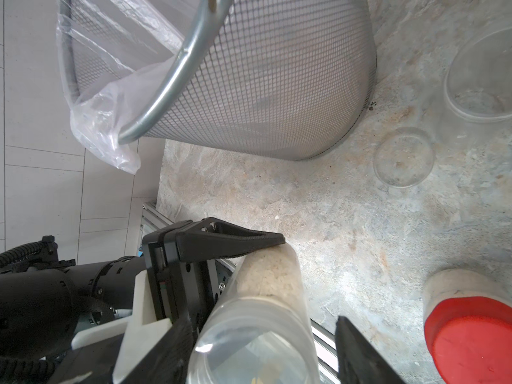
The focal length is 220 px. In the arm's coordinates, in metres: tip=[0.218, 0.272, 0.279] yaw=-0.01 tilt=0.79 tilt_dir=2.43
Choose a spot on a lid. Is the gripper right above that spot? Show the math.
Lid: pixel (487, 344)
Spot straight below the gripper: (374, 244)
Error right in the picture ≈ 0.093 m
Error up in the picture ≈ -0.039 m
Picture right, in the arm's axes = (cos(yaw), sin(yaw)) = (cos(-0.01), sin(-0.01)) = (1.000, -0.010)
Picture up, in the arm's axes = (-sin(yaw), cos(yaw)) = (0.010, 1.000)
Move = error right · picture right + error up · picture up = 0.093 · (1.000, -0.010) + (-0.039) · (0.010, 1.000) = (0.093, -0.040) m
Goal = tip + move = (0.218, 0.272) + (0.093, -0.040) = (0.311, 0.232) m
Length of the move = √(0.093² + (-0.040)²) = 0.101 m
Lined up (within 0.02 m)? 0.101 ≥ 0.02, so no
